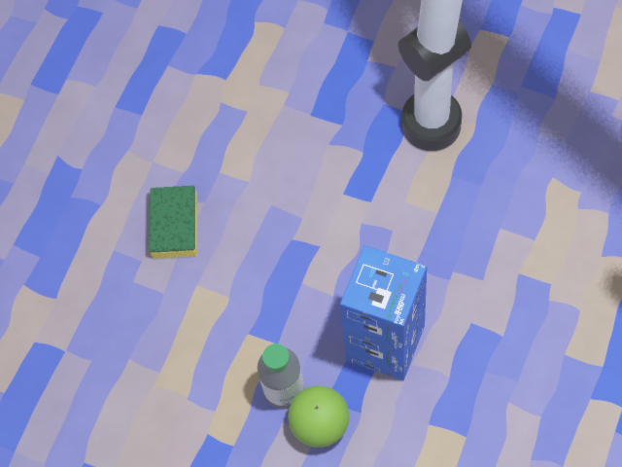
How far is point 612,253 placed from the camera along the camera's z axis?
172.6 centimetres

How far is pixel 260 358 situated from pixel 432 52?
41.0cm

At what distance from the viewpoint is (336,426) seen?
1599 mm

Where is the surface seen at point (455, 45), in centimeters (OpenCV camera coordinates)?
(17.0, -22.1, 161.3)

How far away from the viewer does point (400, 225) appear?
1760 millimetres

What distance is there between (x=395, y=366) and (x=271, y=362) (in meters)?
0.16

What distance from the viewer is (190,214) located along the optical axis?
1.75m

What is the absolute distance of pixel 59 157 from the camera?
6.010ft

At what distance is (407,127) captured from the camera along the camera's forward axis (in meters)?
1.78

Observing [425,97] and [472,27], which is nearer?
[425,97]

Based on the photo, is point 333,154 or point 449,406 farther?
point 333,154

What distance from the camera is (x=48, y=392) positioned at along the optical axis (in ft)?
5.57

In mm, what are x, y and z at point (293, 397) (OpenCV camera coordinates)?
(-20, 196, 1640)

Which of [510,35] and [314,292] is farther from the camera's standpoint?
[510,35]

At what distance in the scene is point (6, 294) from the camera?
1754mm

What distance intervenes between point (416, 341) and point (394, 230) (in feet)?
0.54

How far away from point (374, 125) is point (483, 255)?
0.23 metres
